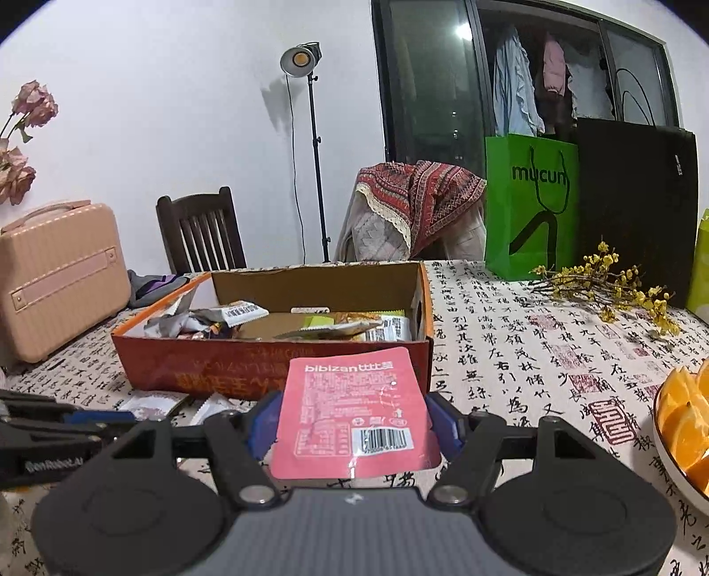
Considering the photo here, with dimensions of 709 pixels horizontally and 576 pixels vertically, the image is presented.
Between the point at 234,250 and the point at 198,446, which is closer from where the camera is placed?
the point at 198,446

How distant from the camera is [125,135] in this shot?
658 mm

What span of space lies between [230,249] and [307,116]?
3.162 ft

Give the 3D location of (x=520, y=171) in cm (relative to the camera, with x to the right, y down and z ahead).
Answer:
(28.3, -25.5, 47.5)

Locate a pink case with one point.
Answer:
(58, 275)

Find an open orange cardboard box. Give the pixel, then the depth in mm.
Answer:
[200, 363], 271 mm

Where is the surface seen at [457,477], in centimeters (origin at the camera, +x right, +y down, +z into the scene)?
(2.2, 3.3, 6.2)

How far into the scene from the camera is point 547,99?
190.7cm

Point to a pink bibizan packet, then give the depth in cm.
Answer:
(355, 412), 13.5 cm

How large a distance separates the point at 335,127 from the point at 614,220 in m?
1.623

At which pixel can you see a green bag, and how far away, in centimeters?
[532,208], 50.3 centimeters

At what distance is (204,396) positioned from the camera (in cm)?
29.1

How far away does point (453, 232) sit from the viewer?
3.932ft

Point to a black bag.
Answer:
[634, 200]

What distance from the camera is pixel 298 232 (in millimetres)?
2070

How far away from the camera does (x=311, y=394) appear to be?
147 millimetres

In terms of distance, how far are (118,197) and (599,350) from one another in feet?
3.531

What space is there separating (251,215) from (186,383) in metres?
1.359

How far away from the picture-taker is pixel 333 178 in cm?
174.3

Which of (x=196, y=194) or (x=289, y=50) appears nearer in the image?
(x=196, y=194)

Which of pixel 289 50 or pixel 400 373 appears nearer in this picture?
pixel 400 373

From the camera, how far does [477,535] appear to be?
44 millimetres
